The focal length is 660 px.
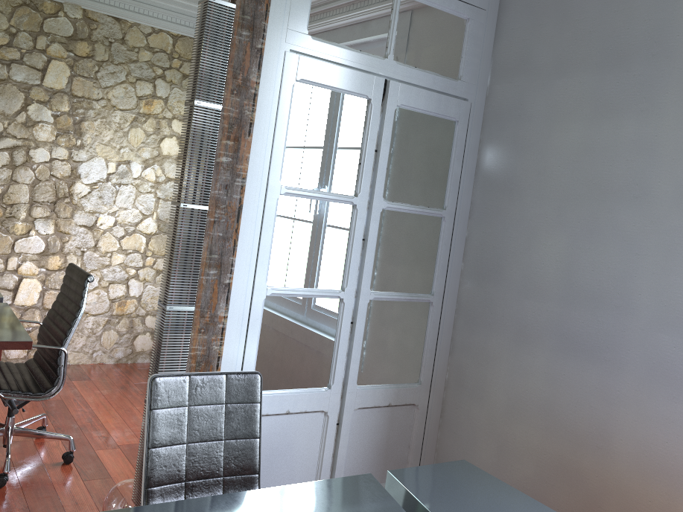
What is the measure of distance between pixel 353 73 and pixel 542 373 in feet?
5.15

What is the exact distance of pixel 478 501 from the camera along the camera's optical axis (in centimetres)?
225

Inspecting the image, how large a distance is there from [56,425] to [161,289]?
1990mm

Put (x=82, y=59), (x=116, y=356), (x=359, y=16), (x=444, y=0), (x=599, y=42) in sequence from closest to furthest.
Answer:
(x=599, y=42), (x=444, y=0), (x=359, y=16), (x=82, y=59), (x=116, y=356)

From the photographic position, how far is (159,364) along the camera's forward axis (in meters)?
2.55

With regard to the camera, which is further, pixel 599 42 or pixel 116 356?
pixel 116 356

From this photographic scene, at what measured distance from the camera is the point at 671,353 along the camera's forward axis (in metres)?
2.51

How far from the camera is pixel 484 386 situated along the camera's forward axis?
325cm

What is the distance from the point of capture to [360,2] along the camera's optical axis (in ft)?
13.8

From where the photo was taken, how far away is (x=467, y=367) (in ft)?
11.0

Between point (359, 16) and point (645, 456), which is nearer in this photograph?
point (645, 456)

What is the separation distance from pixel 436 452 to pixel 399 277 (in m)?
0.97

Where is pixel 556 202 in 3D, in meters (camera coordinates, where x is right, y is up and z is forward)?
(0.96, 0.24, 2.97)

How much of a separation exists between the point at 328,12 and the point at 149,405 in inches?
127

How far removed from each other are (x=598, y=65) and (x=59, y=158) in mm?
3932

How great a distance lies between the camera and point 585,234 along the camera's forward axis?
2.83 metres

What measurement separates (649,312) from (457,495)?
3.40ft

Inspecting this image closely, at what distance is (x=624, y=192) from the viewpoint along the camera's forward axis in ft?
8.85

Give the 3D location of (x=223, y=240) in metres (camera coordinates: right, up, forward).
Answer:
(-0.47, 0.06, 2.63)

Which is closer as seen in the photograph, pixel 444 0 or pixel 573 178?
pixel 573 178

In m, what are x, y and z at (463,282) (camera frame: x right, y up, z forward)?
(0.62, -0.13, 3.40)

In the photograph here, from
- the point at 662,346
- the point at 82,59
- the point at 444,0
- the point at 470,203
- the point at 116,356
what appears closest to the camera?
the point at 662,346

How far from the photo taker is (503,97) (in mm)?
3248
